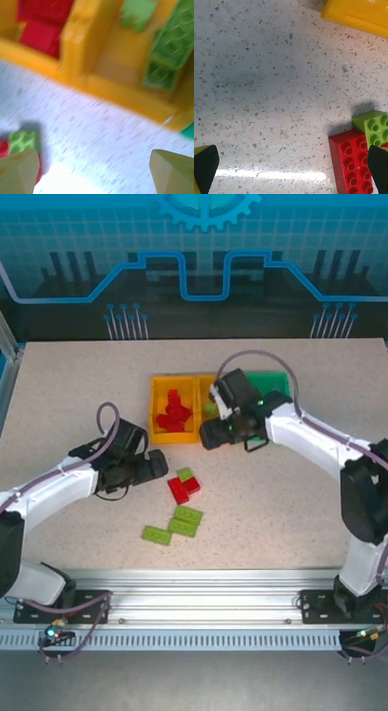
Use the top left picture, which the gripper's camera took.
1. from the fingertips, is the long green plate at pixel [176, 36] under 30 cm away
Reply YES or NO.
YES.
